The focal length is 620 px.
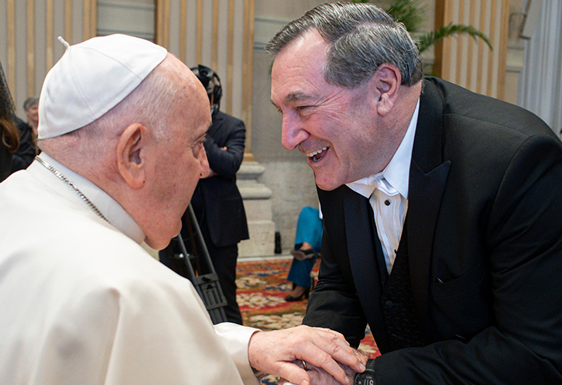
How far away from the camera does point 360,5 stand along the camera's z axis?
1449 mm

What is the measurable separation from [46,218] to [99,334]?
0.22m

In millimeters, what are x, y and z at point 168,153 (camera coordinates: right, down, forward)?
(-188, -64, 1026)

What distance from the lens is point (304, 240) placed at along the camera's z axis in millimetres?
5718

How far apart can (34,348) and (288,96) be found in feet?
2.85

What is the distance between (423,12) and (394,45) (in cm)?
728

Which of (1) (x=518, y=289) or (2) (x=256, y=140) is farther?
(2) (x=256, y=140)

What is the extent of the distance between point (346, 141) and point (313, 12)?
315 millimetres

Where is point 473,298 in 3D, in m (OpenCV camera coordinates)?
(0.42, 0.23, 1.36)

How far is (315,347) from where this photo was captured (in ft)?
4.60

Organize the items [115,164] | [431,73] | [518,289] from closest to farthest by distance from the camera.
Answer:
[115,164] < [518,289] < [431,73]

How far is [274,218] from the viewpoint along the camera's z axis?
797cm

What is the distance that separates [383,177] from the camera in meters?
1.53

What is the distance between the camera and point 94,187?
1018 millimetres

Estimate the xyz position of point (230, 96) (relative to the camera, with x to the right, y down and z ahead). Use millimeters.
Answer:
(-612, -1153, 7456)

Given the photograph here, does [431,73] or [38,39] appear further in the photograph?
[431,73]

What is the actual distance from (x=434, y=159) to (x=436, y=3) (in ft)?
26.7

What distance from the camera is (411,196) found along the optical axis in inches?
55.1

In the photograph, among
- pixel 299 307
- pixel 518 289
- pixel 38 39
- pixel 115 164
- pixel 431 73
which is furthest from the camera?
pixel 431 73

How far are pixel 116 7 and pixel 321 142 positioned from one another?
6246mm

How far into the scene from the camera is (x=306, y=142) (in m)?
1.54

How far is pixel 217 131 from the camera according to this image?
4044 millimetres

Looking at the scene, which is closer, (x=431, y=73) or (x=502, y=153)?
(x=502, y=153)
